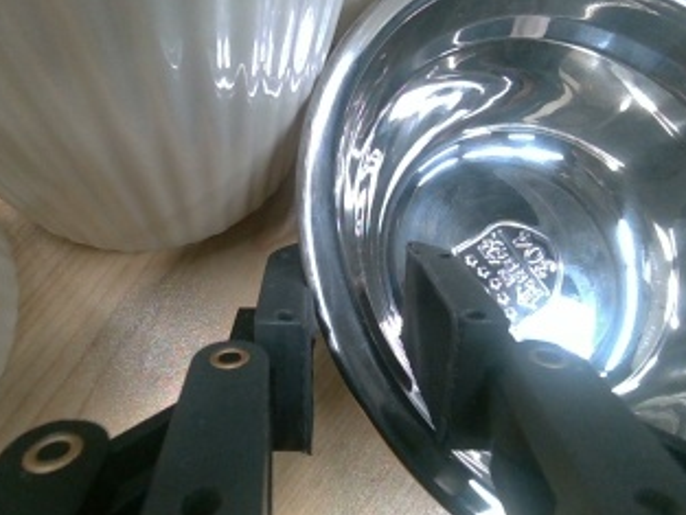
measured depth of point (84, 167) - 2.8 inches
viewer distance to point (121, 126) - 2.4 inches
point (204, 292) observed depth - 4.8 inches
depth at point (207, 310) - 4.8 inches
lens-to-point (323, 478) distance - 4.6 inches
